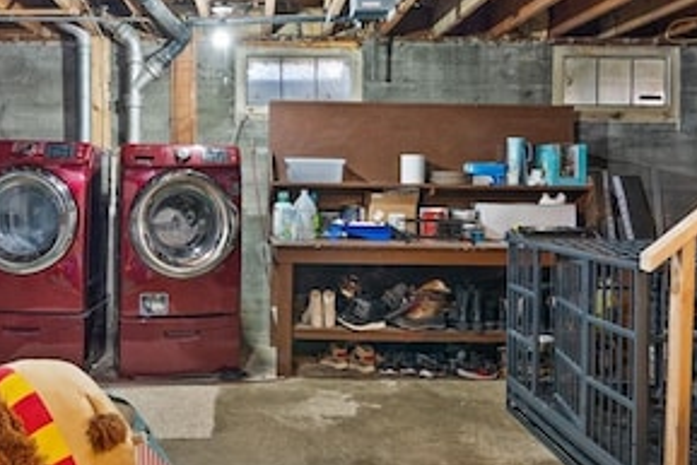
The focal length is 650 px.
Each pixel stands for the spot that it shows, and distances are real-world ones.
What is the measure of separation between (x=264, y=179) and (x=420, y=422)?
2.18 m

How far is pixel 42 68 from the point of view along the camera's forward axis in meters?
4.53

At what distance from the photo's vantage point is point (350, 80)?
4937 mm

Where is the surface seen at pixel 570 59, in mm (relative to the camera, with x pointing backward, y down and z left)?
(-5108, -1311, -1599)

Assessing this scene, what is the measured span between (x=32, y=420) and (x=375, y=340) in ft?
10.1

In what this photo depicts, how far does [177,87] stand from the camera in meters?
4.73

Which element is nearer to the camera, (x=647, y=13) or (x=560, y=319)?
(x=560, y=319)

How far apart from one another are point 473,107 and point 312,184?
52.2 inches

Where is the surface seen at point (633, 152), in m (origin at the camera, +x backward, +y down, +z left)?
(-5.21, -0.61, -2.05)

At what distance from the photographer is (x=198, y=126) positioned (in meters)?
4.80

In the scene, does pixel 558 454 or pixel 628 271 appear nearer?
pixel 628 271

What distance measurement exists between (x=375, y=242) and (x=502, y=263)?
84 cm

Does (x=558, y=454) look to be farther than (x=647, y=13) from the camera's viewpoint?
No

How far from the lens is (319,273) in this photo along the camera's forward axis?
4.75 meters

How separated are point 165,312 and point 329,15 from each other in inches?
81.9

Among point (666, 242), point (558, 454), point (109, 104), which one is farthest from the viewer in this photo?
point (109, 104)

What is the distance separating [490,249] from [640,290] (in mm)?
1717

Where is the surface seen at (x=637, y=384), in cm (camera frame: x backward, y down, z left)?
(-251, 52, -97)

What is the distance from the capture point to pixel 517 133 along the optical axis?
489 cm

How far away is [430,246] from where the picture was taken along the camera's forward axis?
4.18 metres

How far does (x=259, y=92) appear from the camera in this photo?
16.0 feet

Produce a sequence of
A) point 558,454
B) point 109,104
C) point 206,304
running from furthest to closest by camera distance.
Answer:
point 109,104
point 206,304
point 558,454

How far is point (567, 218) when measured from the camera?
4685mm
